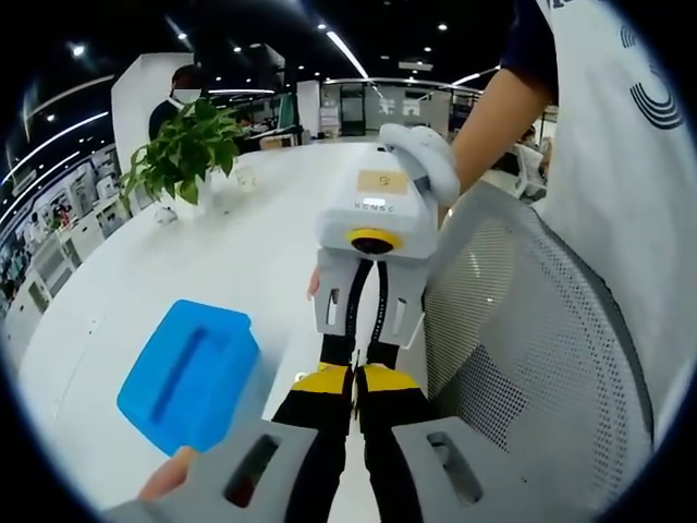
Q1. Depth ordering question: the point at (240, 208) in front of the point at (326, 97) relative to the camera?
(A) Yes
(B) No
A1. A

Q2. Depth check: which is nearer the camera, the point at (329, 78) or the point at (160, 280)?
(A) the point at (329, 78)
(B) the point at (160, 280)
A2. B

Q3. The point at (236, 100) vs the point at (218, 208): how much deeper into the scene is the first?
(A) 12ft
(B) 18ft
A3. A

Q4. Distance of the point at (332, 147) from camera < 3ft?
(A) Yes
(B) No
A4. B

